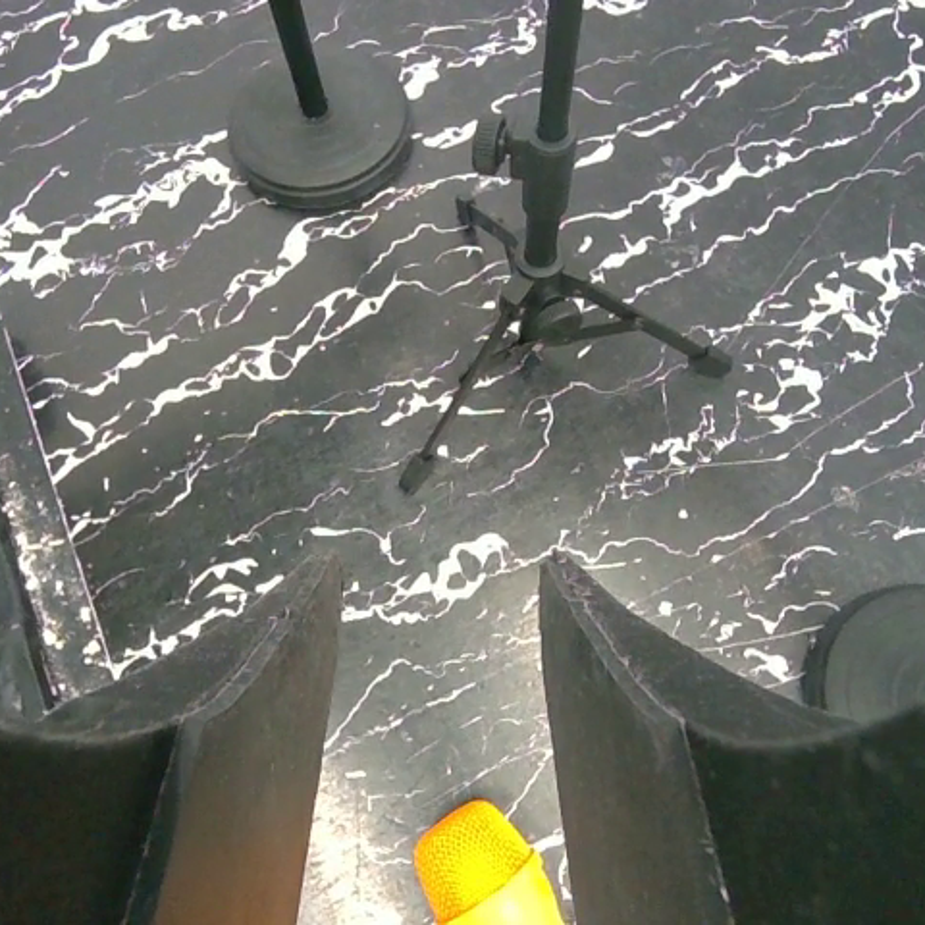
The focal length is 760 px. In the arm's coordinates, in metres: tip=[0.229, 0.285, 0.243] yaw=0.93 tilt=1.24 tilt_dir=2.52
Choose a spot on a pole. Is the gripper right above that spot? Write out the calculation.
Pole: pixel (293, 37)
Where the gripper would land: (469, 688)
Error right in the image ~ -0.089 m
Error up in the image ~ 0.324 m
Image right, in the arm's axes = (cos(yaw), sin(yaw)) = (cos(0.93), sin(0.93)) = (0.598, 0.802)
Image up, in the arm's axes = (-sin(yaw), cos(yaw)) = (-0.802, 0.598)
Move = error right * image right + error up * image up = -0.089 * (0.598, 0.802) + 0.324 * (-0.802, 0.598) = (-0.313, 0.122) m
Target = tip + move = (0.229, 0.285) + (-0.313, 0.122) = (-0.084, 0.407) m
Length of the move = sqrt((-0.313)**2 + 0.122**2) = 0.336 m
Lined up (within 0.02 m)? 0.336 >= 0.02, so no
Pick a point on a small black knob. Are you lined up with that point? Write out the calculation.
Small black knob: pixel (490, 133)
Where the gripper would land: (469, 688)
Error right in the image ~ 0.014 m
Error up in the image ~ 0.172 m
Image right, in the arm's axes = (cos(yaw), sin(yaw)) = (cos(0.93), sin(0.93)) = (0.598, 0.802)
Image up, in the arm's axes = (-sin(yaw), cos(yaw)) = (-0.802, 0.598)
Move = error right * image right + error up * image up = 0.014 * (0.598, 0.802) + 0.172 * (-0.802, 0.598) = (-0.130, 0.114) m
Target = tip + move = (0.229, 0.285) + (-0.130, 0.114) = (0.099, 0.399) m
Length of the move = sqrt((-0.130)**2 + 0.114**2) = 0.173 m
Lined up (within 0.02 m)? 0.173 >= 0.02, so no
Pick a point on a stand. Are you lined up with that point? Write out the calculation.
Stand: pixel (315, 153)
Where the gripper would land: (469, 688)
Error right in the image ~ -0.089 m
Error up in the image ~ 0.304 m
Image right, in the arm's axes = (cos(yaw), sin(yaw)) = (cos(0.93), sin(0.93)) = (0.598, 0.802)
Image up, in the arm's axes = (-sin(yaw), cos(yaw)) = (-0.802, 0.598)
Move = error right * image right + error up * image up = -0.089 * (0.598, 0.802) + 0.304 * (-0.802, 0.598) = (-0.297, 0.110) m
Target = tip + move = (0.229, 0.285) + (-0.297, 0.110) = (-0.068, 0.395) m
Length of the move = sqrt((-0.297)**2 + 0.110**2) = 0.317 m
Lined up (within 0.02 m)? 0.317 >= 0.02, so no
